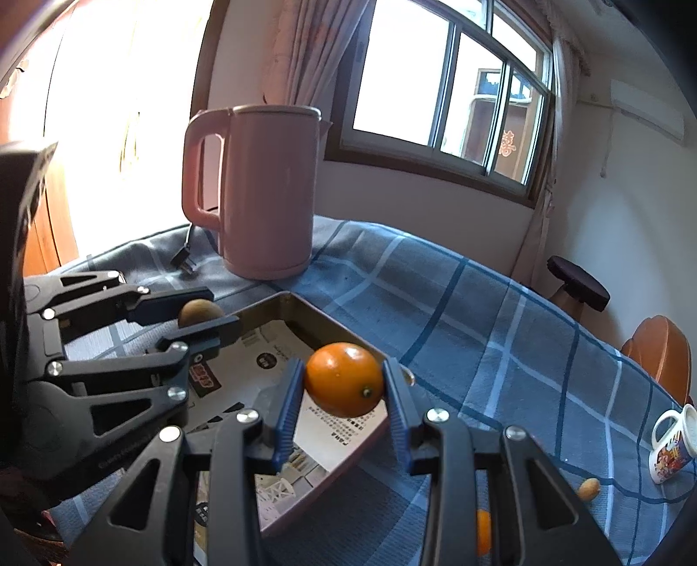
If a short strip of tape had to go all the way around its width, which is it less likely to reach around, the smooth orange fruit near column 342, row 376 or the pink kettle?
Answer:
The pink kettle.
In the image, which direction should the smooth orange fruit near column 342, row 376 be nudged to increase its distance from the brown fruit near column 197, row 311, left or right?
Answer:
Right.
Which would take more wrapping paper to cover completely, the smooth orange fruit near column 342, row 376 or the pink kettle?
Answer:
The pink kettle.
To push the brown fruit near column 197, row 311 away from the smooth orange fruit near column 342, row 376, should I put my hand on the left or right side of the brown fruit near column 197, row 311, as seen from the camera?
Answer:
Right.
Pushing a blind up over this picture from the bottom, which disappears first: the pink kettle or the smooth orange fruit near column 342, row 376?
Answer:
The smooth orange fruit.
